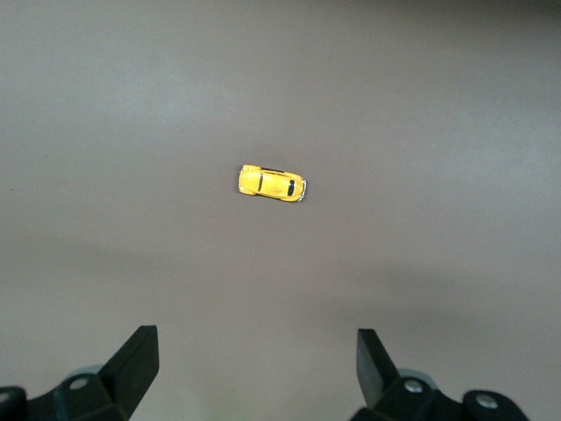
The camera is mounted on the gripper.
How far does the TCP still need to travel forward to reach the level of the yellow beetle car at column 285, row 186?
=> 380 mm or so.
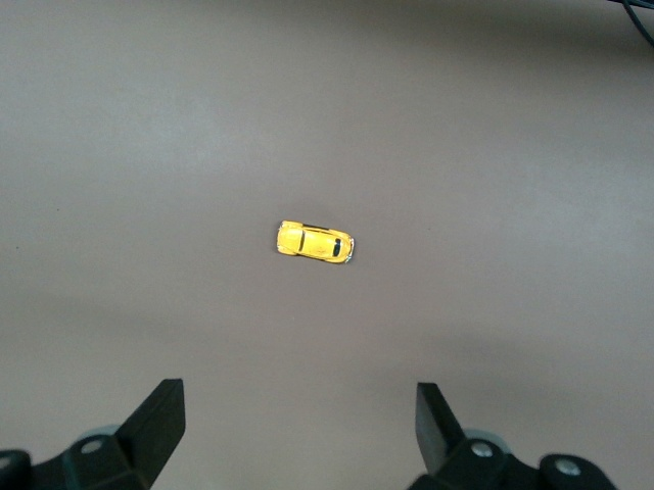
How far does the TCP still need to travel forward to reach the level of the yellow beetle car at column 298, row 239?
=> 392 mm or so.
